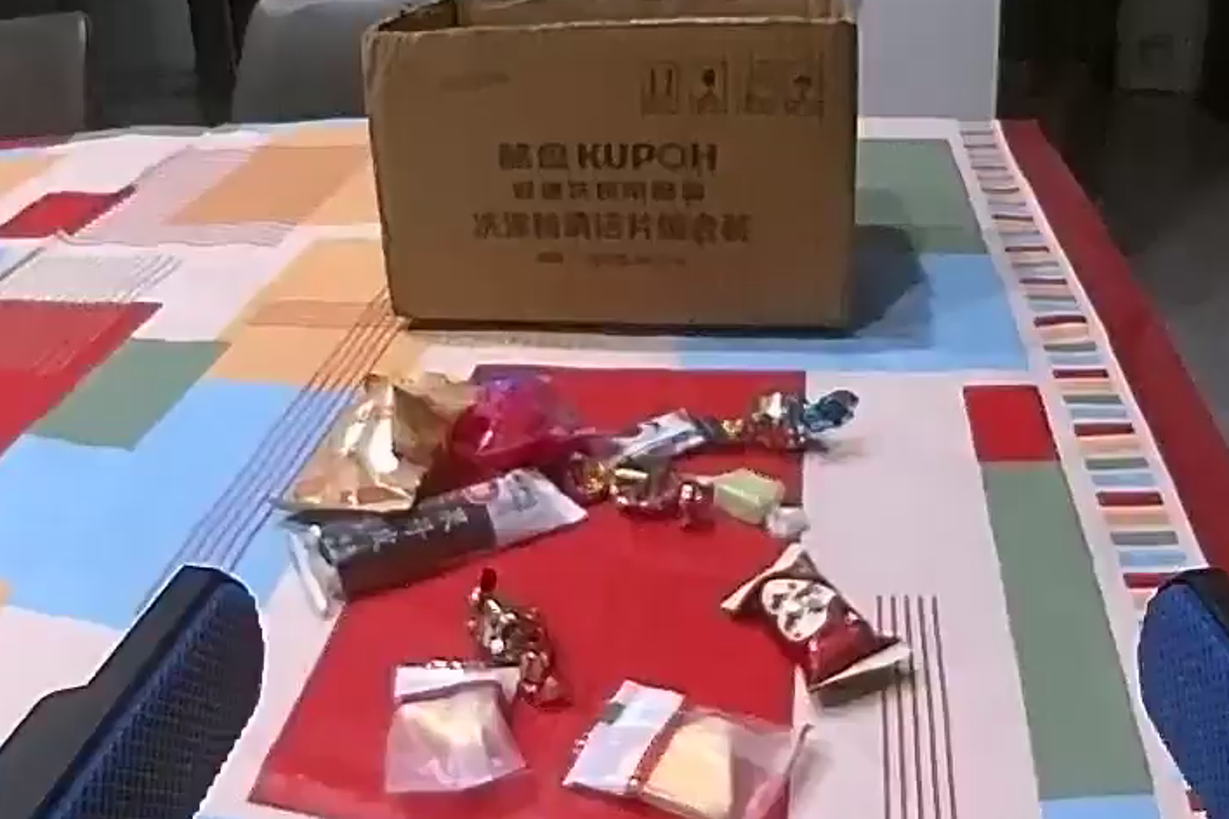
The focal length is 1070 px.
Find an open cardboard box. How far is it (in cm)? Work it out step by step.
Location: (615, 170)
Endpoints: (371, 160), (856, 154)
Size in pixels = sqrt((856 - 371)^2 + (160 - 154)^2) = 485 px
Actual size ≈ 23.2 cm
Depth = focal length * actual size / size in pixels = 1070 * 23.2 / 485 = 51.2 cm
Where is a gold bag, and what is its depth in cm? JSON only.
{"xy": [384, 448], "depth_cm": 38.9}
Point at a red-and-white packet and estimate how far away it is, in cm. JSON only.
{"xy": [816, 613], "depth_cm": 32.0}
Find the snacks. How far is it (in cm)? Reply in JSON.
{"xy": [643, 490], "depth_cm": 39.4}
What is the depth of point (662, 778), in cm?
27.2
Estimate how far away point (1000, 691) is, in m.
0.307
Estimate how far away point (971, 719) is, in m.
0.298
